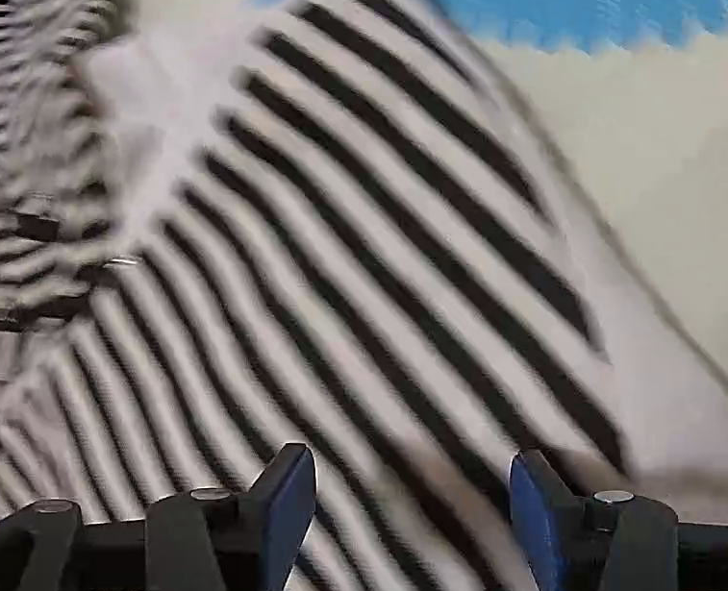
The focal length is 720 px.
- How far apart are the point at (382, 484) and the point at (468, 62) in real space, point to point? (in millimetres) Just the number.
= 134
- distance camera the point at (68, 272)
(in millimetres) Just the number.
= 309
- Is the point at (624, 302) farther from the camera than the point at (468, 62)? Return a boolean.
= False
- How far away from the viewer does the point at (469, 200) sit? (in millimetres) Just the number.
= 206
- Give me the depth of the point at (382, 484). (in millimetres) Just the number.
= 203
